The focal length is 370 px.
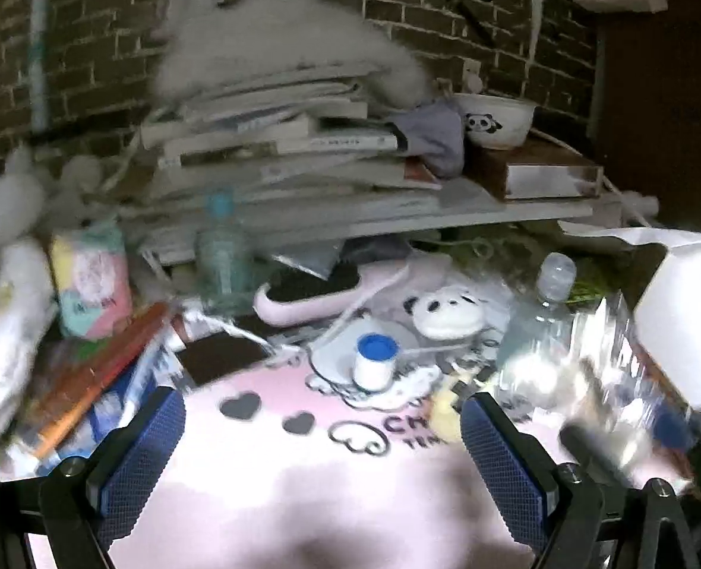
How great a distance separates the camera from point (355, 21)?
0.414 metres

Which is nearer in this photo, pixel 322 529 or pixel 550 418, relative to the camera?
pixel 322 529

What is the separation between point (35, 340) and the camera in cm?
17.5

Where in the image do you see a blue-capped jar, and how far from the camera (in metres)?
(374,363), 0.243 metres

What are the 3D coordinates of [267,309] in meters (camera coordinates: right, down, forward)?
(-0.069, 0.020, 0.298)

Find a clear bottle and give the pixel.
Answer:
(539, 316)

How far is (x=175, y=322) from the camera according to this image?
0.297 m

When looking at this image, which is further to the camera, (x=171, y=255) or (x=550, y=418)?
(x=171, y=255)

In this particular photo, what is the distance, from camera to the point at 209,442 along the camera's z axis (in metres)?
0.205

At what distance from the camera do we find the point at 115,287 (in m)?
0.264

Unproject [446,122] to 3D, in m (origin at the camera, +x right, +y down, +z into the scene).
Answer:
(0.114, -0.188, 0.386)

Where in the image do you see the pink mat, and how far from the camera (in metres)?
(319, 530), 0.166 metres

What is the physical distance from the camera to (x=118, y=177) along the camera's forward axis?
0.353 metres

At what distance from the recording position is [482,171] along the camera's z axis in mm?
412

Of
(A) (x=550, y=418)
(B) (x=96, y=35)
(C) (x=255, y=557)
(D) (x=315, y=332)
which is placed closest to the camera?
(C) (x=255, y=557)

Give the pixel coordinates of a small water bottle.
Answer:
(221,256)

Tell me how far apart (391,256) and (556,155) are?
265mm

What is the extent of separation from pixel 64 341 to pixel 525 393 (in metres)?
0.381

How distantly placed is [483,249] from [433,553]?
1.199 ft

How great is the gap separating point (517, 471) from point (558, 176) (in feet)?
1.332

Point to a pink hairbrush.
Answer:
[313, 292]

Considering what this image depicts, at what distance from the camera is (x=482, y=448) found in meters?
0.095
